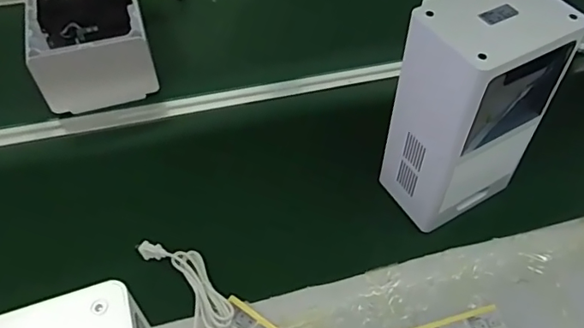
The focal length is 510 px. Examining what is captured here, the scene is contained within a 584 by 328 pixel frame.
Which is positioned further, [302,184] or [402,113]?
[302,184]

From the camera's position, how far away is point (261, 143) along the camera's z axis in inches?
39.50

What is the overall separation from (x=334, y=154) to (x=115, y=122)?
432 mm

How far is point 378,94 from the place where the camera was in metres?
0.913

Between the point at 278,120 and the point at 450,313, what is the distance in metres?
0.472

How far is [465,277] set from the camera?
29.67 inches

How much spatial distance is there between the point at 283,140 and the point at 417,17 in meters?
0.430

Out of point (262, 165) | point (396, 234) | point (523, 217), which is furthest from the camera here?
point (523, 217)

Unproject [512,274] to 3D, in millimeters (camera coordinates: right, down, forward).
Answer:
(336, 168, 760)

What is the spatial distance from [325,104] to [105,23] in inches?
22.16

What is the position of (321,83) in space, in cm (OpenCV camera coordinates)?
(6.0, -16.0, 100.6)

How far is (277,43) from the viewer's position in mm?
1278

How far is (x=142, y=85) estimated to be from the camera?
1009 millimetres

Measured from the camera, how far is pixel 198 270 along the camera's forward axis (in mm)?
777

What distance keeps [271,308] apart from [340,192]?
0.956ft

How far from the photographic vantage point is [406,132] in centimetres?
74.1

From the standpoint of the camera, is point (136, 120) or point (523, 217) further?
point (523, 217)

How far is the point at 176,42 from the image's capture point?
4.086 feet

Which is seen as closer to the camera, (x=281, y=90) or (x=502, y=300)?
(x=502, y=300)

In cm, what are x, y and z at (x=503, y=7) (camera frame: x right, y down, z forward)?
(26.8, -19.9, 62.2)

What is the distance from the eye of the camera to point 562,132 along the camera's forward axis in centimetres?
108.3

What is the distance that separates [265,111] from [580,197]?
0.660m

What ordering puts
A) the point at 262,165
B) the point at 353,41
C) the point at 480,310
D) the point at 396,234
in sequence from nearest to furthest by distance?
1. the point at 480,310
2. the point at 396,234
3. the point at 262,165
4. the point at 353,41
